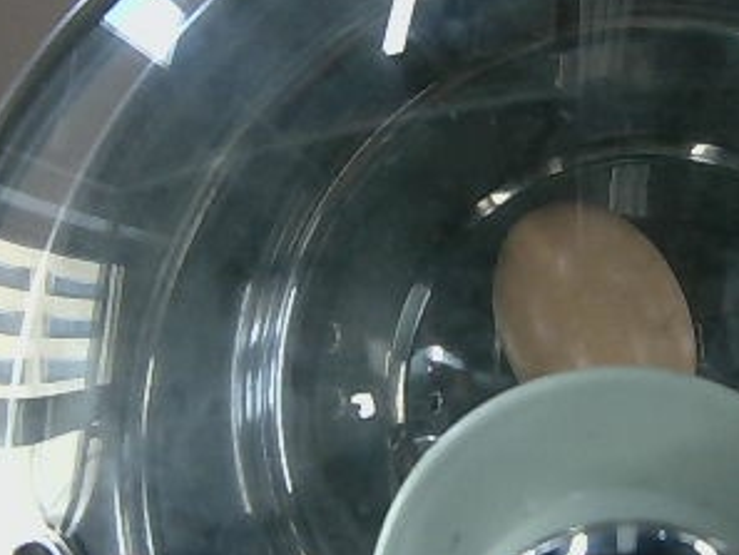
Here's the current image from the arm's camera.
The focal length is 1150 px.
Tell me the distance between the camera and the spot at 590,225. Use inches. Just the number.

10.6

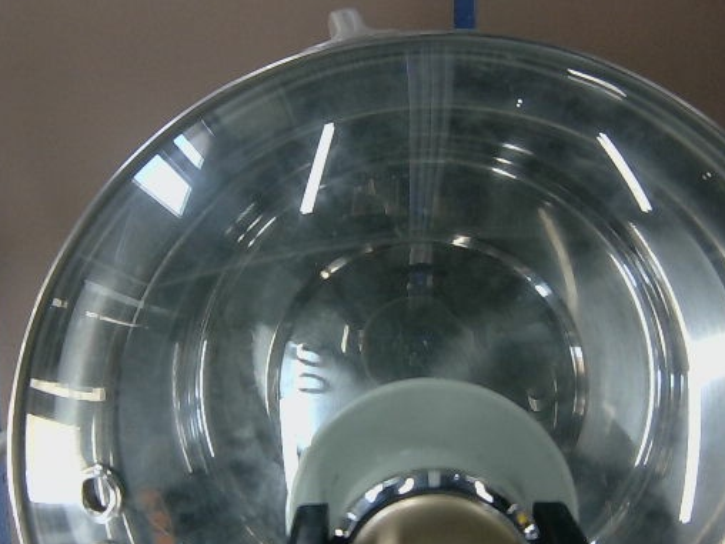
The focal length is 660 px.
Tell me the distance between the camera and the spot at 82,253. Use inches. Just the number.

7.4

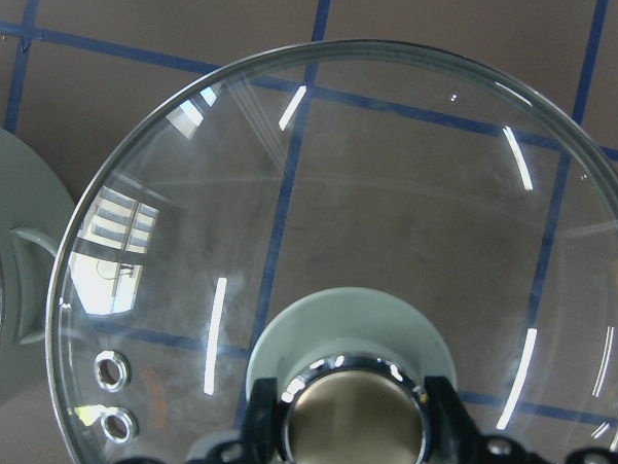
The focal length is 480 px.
Tell me the distance between the camera and the spot at 434,332. Use inches. Just the number.

6.4

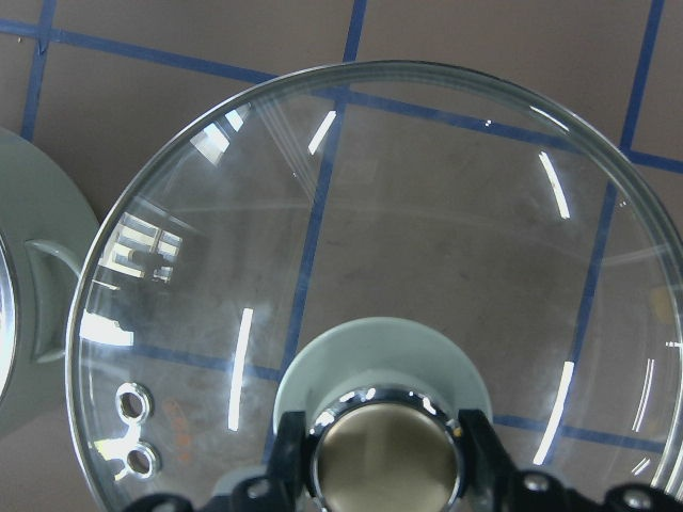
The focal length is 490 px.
Tell me the distance between the camera and the spot at 105,458. Use inches. Just the number.

7.7

